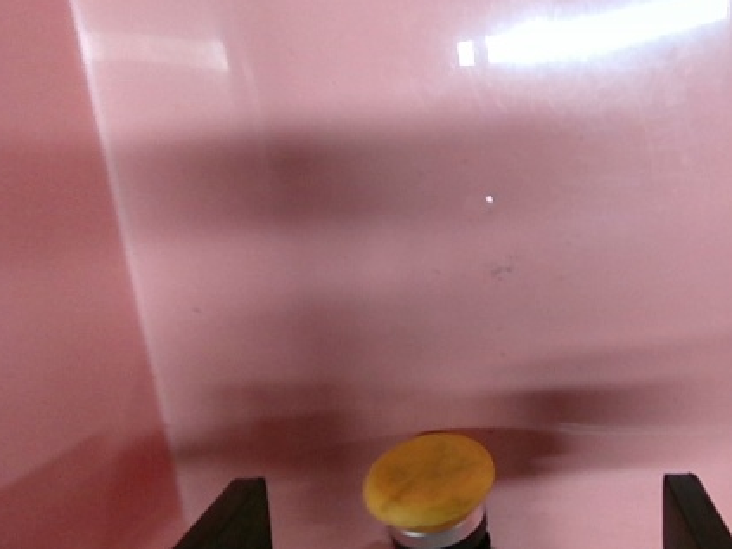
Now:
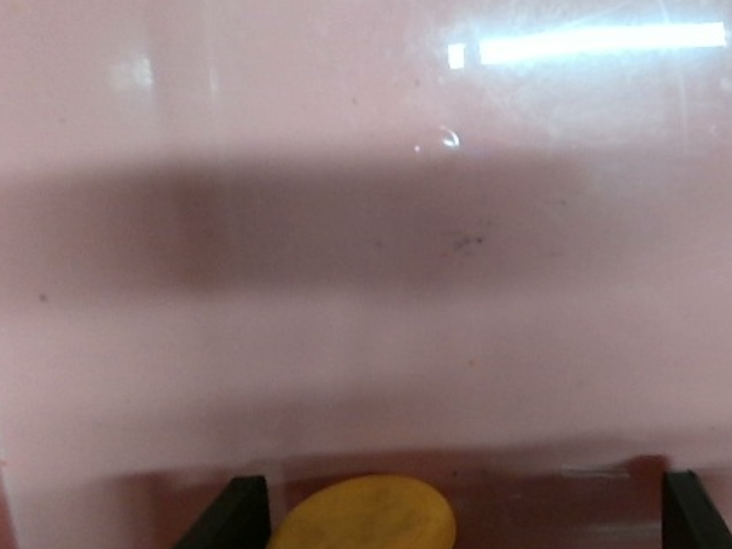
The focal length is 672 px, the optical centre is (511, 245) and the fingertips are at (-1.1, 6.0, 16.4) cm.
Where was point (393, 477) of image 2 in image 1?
[449, 434]
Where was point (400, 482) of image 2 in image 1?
[454, 439]
